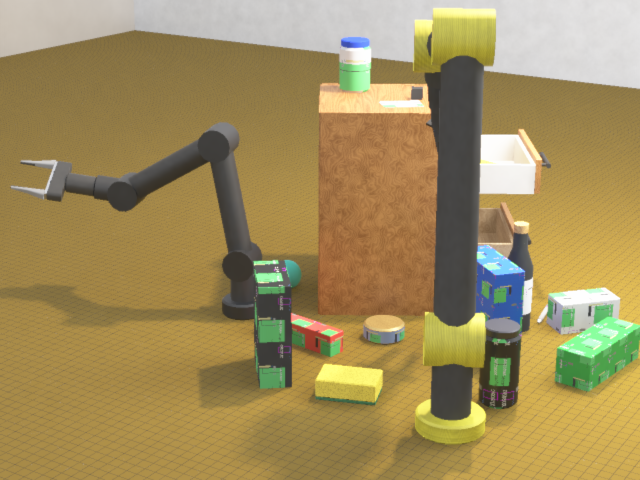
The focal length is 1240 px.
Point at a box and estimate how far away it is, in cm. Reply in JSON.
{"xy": [272, 324], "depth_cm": 229.4}
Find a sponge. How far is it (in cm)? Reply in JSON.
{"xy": [348, 384], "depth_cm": 226.6}
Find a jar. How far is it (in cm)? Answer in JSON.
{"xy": [354, 65], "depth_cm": 270.1}
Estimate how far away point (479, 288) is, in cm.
242.3
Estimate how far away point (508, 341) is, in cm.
221.1
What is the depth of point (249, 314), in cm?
264.8
